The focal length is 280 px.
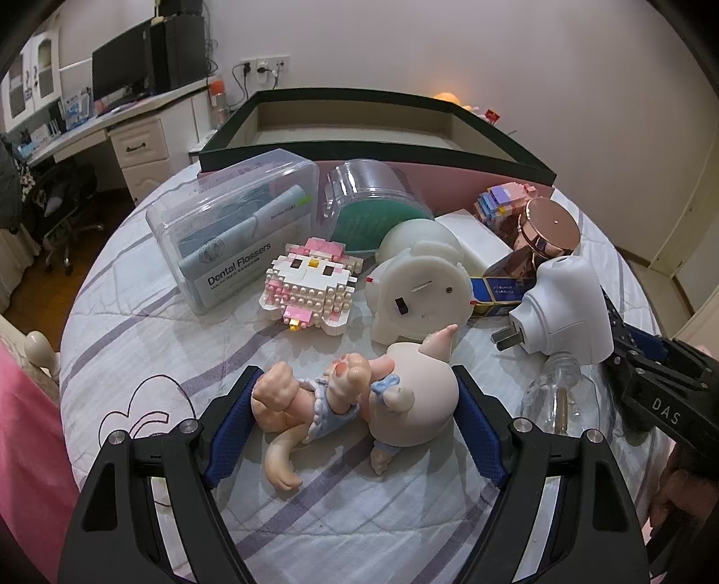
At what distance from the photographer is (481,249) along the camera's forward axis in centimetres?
15.6

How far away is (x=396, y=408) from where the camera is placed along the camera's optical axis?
76mm

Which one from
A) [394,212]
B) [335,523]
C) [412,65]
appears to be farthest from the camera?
[412,65]

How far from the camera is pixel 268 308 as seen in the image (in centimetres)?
12.2

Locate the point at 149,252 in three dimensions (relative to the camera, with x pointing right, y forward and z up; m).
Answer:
(-0.141, 0.153, 0.030)

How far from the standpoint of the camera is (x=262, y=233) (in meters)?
0.13

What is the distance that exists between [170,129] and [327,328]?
114.8 cm

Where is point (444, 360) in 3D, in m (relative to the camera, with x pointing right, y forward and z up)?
(0.033, 0.093, -0.023)

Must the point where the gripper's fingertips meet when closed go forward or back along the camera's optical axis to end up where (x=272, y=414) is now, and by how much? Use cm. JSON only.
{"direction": "back", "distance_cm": 4.4}

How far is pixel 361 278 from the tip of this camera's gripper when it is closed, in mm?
51

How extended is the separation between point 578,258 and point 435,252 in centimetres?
8.6

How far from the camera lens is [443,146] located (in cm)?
31.5

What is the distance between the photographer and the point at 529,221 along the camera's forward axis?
0.14m

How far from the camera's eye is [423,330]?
4.63 inches

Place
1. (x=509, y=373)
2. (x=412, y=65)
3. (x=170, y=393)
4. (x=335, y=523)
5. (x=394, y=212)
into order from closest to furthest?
(x=335, y=523) → (x=170, y=393) → (x=509, y=373) → (x=394, y=212) → (x=412, y=65)

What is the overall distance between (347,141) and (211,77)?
137.6cm

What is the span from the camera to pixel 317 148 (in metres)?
0.15

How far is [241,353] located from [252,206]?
2.75 inches

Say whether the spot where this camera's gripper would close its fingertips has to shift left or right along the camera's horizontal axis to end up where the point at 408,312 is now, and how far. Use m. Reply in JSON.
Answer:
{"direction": "right", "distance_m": 0.024}

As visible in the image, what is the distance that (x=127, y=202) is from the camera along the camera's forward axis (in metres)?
1.36

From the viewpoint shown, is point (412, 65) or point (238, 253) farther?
point (412, 65)

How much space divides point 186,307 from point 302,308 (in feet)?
0.23

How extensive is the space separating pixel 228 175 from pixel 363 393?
114 mm

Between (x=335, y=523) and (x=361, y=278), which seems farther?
(x=361, y=278)

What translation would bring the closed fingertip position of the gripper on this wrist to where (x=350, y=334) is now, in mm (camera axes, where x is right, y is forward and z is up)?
(-1, 1, 16)

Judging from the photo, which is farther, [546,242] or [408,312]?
[546,242]

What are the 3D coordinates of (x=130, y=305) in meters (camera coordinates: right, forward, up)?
(-0.131, 0.126, -0.006)
